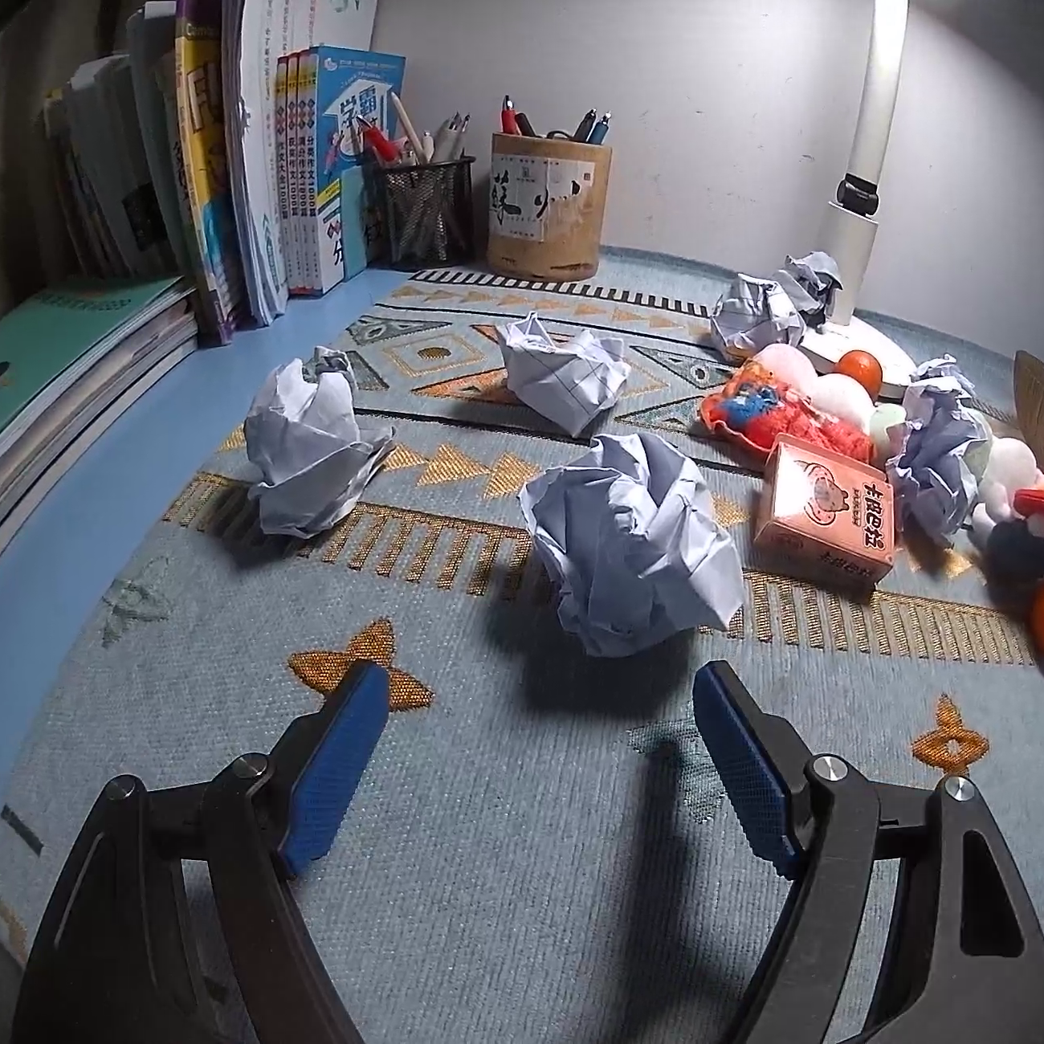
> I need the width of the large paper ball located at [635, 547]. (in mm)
about 47 millimetres
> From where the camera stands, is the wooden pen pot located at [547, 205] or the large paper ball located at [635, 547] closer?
the large paper ball
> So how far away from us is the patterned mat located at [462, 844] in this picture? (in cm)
about 10.4 centimetres
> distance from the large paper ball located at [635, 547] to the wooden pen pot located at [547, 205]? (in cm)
about 32.4 centimetres
